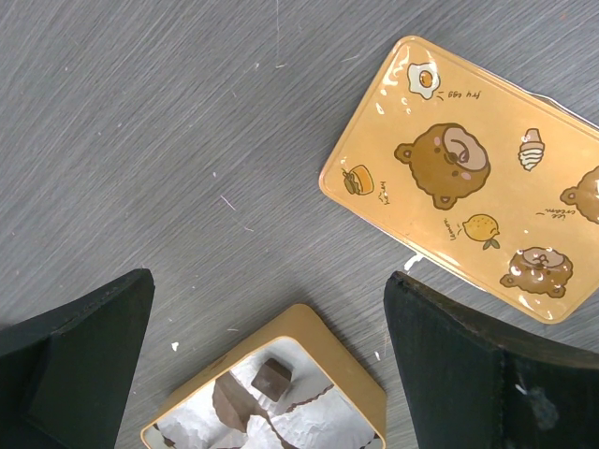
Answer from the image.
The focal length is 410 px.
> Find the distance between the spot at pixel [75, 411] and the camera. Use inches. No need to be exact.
Approx. 4 in.
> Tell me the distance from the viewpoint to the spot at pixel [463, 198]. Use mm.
Approx. 270 mm.
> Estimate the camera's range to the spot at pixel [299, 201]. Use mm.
Approx. 308 mm.
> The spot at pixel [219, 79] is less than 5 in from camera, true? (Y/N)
N.
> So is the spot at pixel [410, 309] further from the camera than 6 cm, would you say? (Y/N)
Y.
